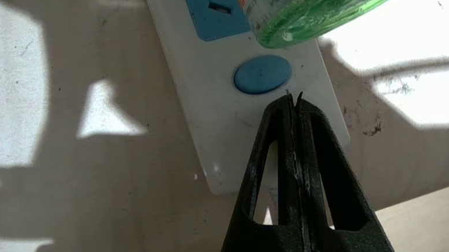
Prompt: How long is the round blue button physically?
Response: Estimated 0.025 meters.

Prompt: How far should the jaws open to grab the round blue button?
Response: It measures about 0.015 meters.

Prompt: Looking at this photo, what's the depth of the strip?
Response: I'd say 0.142 meters.

